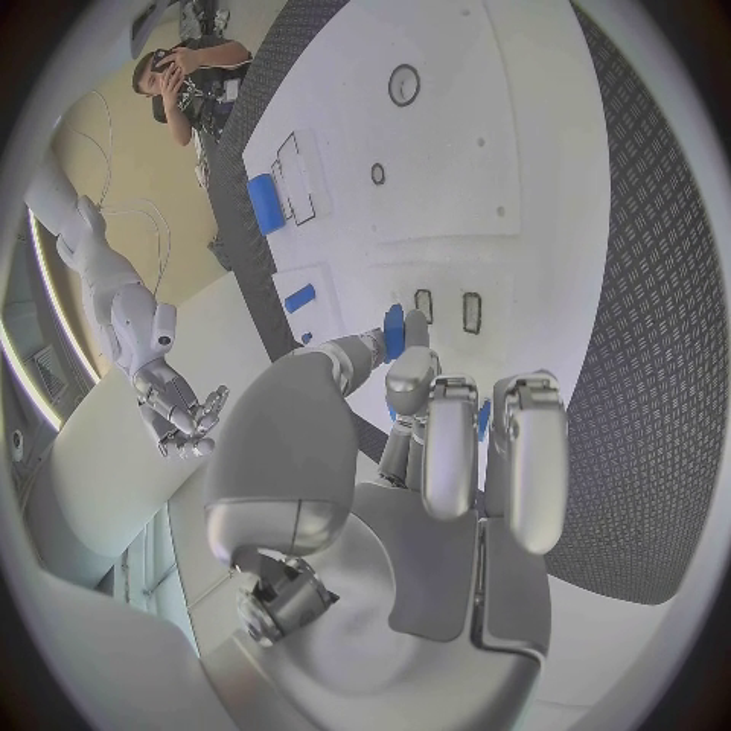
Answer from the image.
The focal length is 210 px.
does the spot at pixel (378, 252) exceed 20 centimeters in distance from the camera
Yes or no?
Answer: No.
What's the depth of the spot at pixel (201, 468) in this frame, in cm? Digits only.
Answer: 117.7
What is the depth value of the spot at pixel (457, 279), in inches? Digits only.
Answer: 4.8
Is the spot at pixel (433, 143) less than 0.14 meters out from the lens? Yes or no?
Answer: Yes.
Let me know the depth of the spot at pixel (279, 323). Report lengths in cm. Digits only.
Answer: 42.4
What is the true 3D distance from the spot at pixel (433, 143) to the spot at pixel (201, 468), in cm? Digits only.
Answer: 182.0
